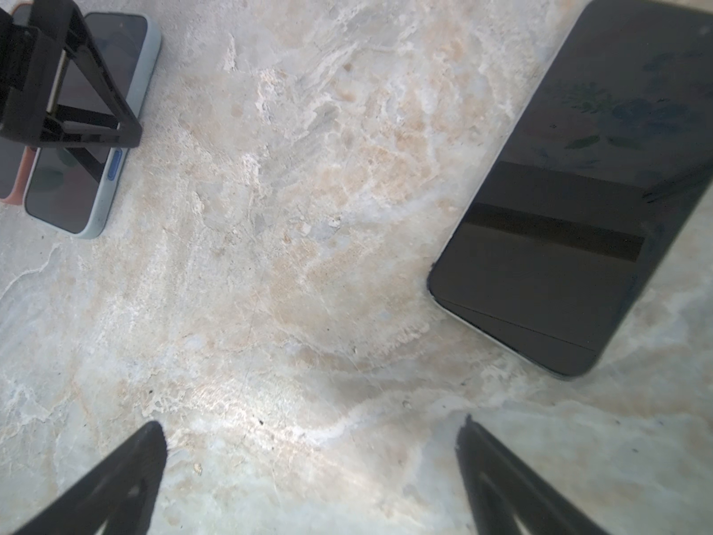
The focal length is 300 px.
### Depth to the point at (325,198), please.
16.4 cm

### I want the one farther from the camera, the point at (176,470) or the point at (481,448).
the point at (176,470)

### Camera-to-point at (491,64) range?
16.1 cm

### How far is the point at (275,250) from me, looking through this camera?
16.5 cm

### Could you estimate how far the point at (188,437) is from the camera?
15.9 cm

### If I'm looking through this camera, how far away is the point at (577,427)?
13.9 cm

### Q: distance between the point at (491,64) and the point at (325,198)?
10.2 cm

